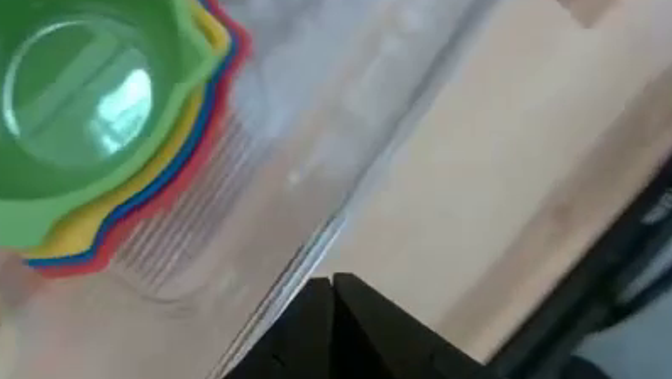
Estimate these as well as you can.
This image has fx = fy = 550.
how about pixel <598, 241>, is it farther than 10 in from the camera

No.

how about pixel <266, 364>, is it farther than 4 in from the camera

No.

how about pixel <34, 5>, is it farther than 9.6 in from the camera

No.

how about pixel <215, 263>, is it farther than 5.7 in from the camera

Yes.

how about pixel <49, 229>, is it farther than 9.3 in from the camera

No.

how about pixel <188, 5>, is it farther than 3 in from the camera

Yes.

